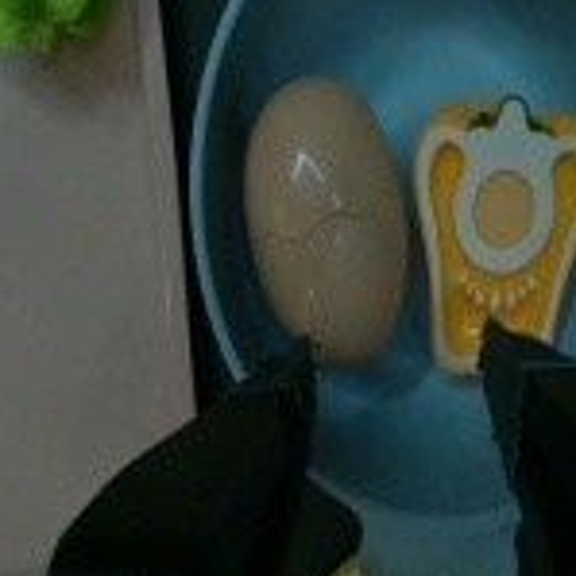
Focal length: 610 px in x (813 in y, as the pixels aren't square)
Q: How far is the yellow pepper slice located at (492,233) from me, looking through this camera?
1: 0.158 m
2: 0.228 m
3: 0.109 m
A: 1
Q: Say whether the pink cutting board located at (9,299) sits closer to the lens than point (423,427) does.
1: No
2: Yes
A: 1
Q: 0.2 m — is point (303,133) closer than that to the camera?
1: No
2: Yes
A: 2
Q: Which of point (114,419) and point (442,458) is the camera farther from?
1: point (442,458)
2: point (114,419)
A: 2
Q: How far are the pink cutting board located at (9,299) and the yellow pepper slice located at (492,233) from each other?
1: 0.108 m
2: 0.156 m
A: 2
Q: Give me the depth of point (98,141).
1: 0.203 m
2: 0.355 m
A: 1
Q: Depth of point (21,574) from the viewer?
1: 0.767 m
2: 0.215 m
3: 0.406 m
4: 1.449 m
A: 2
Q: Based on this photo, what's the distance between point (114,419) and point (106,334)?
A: 0.021 m
